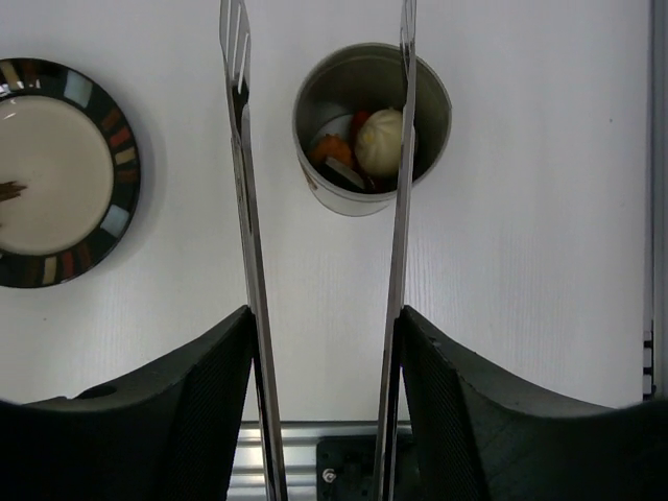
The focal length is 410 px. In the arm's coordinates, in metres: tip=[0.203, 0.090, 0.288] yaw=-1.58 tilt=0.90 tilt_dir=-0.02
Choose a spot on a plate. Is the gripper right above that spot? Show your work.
Plate: at (68, 145)
Spot straight below the gripper: (324, 281)
Offset right in the picture ≈ -0.259 m
Offset up in the picture ≈ 0.136 m
Picture right, in the arm's axes = (cos(yaw), sin(yaw)) = (cos(-1.58), sin(-1.58)) = (-0.009, -1.000)
Picture up, in the arm's axes = (-sin(yaw), cos(yaw)) = (1.000, -0.009)
Move = offset right · picture right + offset up · picture up = -0.259 · (-0.009, -1.000) + 0.136 · (1.000, -0.009) = (0.138, 0.258) m
Goal = tip + move = (0.203, 0.090) + (0.138, 0.258) = (0.341, 0.348) m
Length of the move = √(0.138² + 0.258²) = 0.293 m
Lined up (within 0.02 m)? 0.293 ≥ 0.02, so no
